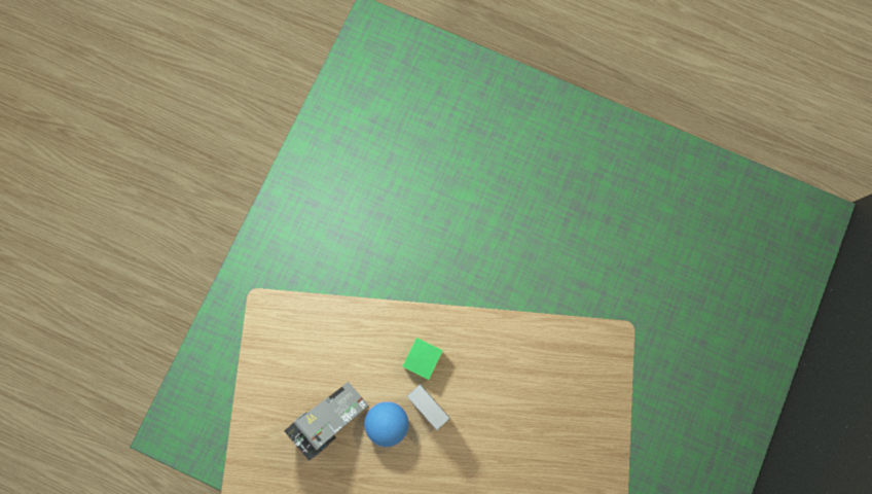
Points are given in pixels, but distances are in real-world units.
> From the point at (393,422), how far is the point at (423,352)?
Approx. 4.5 inches
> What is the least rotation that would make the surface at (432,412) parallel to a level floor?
Approx. 0°
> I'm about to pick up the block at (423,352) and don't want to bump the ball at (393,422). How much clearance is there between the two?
Approx. 2.1 inches
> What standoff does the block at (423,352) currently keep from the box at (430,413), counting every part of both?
Approx. 0.5 inches
